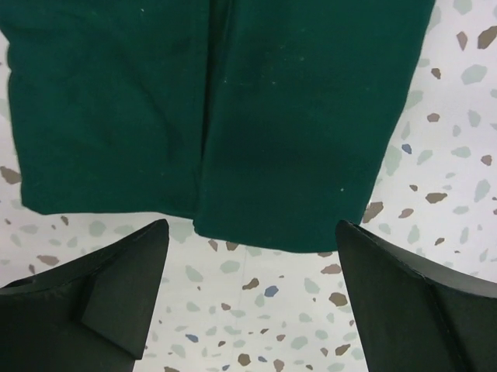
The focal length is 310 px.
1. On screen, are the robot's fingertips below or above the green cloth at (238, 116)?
below
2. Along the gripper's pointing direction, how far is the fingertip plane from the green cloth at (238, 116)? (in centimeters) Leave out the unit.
7.6
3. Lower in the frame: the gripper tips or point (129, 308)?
point (129, 308)
